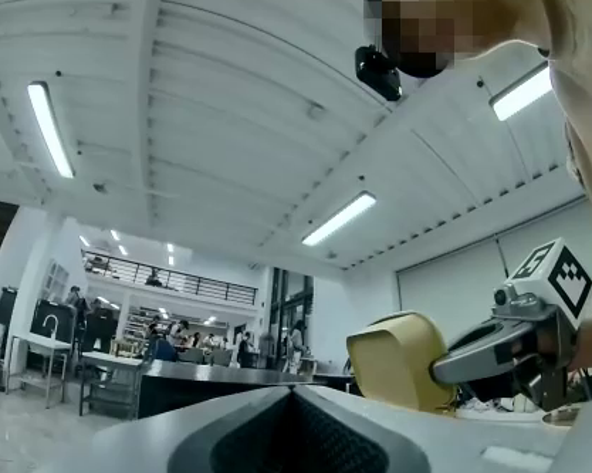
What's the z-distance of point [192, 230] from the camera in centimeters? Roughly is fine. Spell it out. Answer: three hundred thirty-six centimetres
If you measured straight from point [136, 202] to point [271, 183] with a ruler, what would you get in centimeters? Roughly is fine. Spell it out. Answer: one hundred ninety-eight centimetres
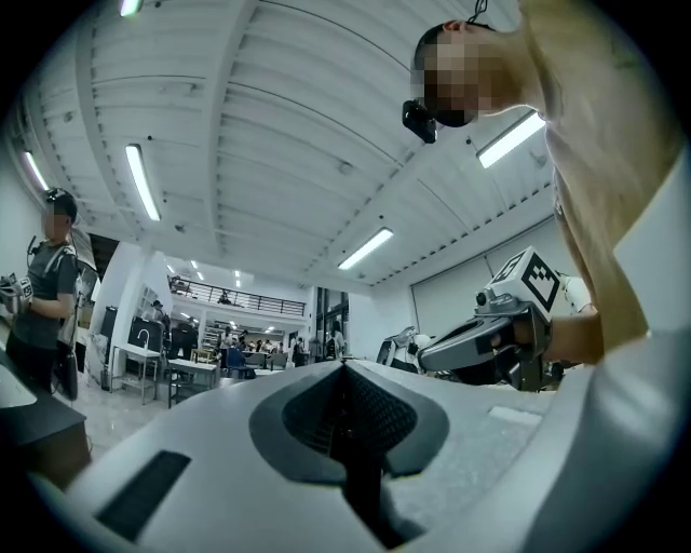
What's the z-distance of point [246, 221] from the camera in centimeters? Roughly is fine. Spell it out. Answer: two hundred twenty centimetres
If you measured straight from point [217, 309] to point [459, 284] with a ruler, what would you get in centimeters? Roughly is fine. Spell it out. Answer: six hundred twelve centimetres
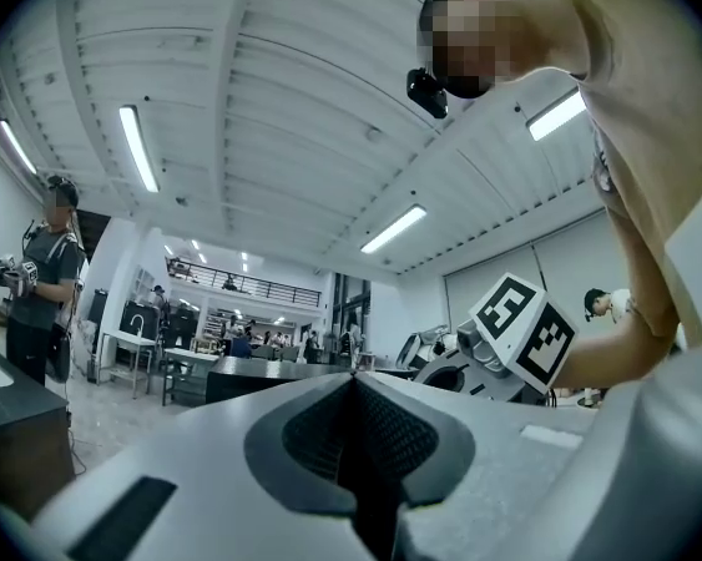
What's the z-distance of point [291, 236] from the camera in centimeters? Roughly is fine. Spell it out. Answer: three hundred sixteen centimetres
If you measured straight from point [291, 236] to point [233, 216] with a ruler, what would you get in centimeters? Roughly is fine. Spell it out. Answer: one hundred one centimetres
